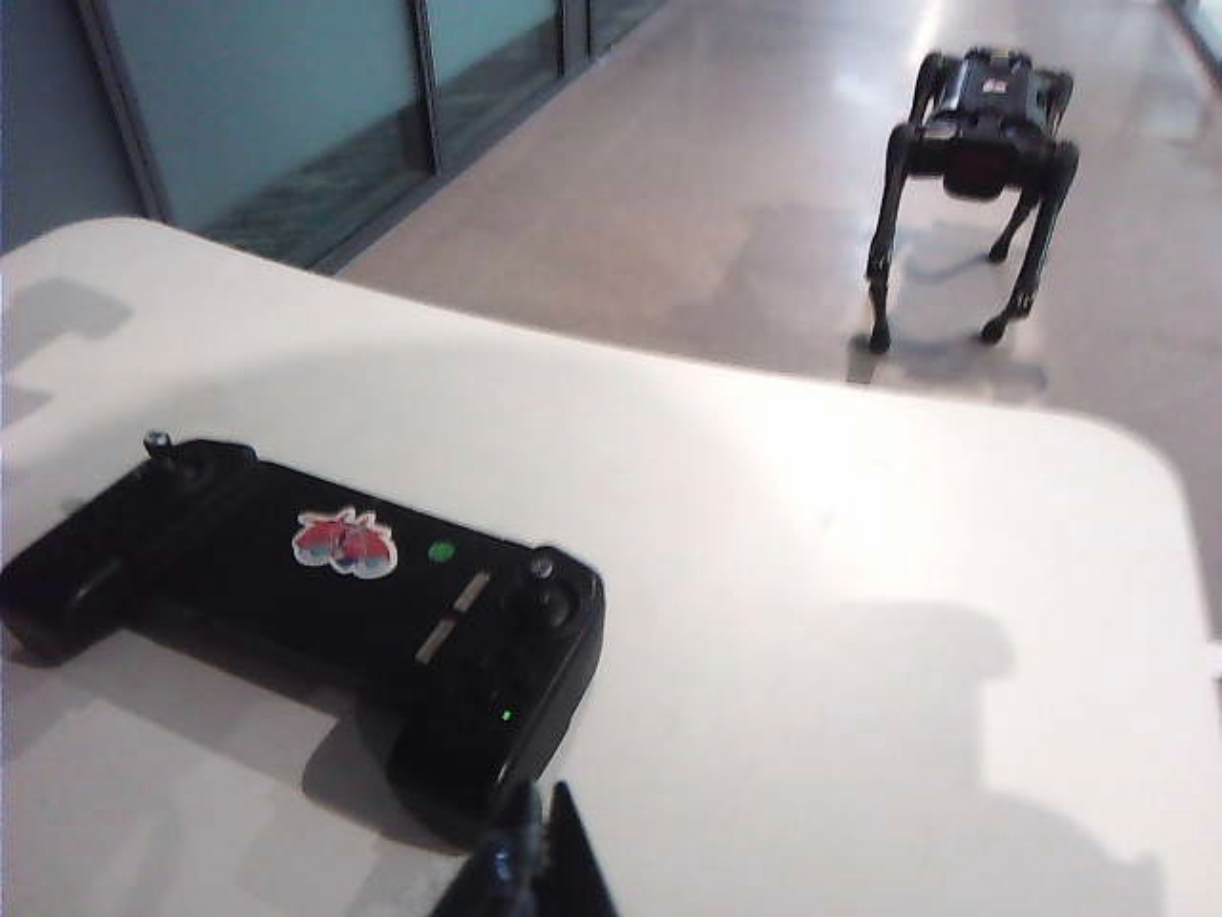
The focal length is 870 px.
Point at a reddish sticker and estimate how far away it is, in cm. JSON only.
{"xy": [354, 543], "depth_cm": 34.8}
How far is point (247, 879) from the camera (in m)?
0.275
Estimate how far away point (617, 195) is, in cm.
239.5
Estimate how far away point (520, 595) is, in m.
0.316
